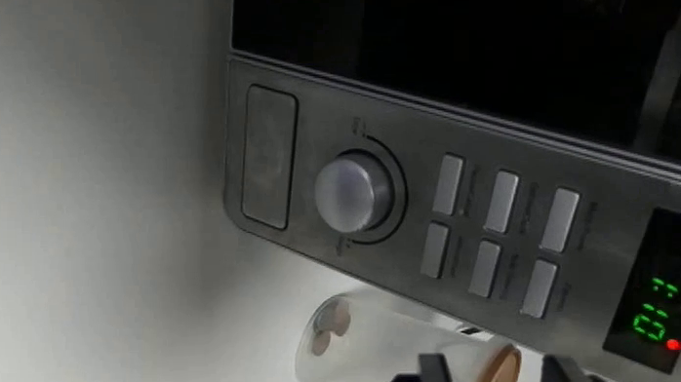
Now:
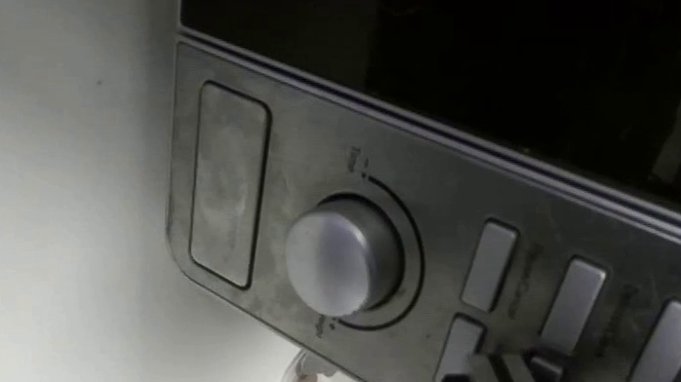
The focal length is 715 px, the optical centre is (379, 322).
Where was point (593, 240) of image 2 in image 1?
[509, 157]
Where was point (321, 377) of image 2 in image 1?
[333, 335]
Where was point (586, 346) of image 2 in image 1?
[513, 227]
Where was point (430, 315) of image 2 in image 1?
[414, 224]
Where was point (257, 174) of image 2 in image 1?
[289, 145]
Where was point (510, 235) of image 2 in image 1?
[459, 161]
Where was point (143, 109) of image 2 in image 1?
[204, 110]
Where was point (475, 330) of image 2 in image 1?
[443, 231]
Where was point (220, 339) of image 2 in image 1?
[257, 293]
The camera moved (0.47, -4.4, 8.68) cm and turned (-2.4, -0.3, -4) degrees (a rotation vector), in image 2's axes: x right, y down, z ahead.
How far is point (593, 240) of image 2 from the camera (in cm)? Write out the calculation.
Same point in image 1: (509, 157)
Lens distortion: small
With the camera's turn undone = (509, 157) rotated by (2.4, 0.3, 4) degrees = (527, 135)
Disparity in y = 135 − 240 = -105 px
Pixels from centre = 135 − 322 = -187 px
Depth = (focal length × move down − pixels from centre × move ahead) / disparity = (715 × (-4.4) − (-187) × 8.68) / (-105) = (-3146 − (-1623.16)) / (-105) = -1522.84 / (-105) = 14.5 cm
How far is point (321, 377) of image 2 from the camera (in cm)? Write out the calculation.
Same point in image 1: (333, 335)
Lens distortion: small
With the camera's turn undone = (333, 335) rotated by (2.4, 0.3, 4) degrees = (337, 302)
Disparity in y = 302 − 377 = -75 px
Pixels from centre = 302 − 322 = -20 px
Depth = (focal length × move down − pixels from centre × move ahead) / disparity = (715 × (-4.4) − (-20) × 8.68) / (-75) = (-3146 − (-173.6)) / (-75) = -2972.4 / (-75) = 39.6 cm
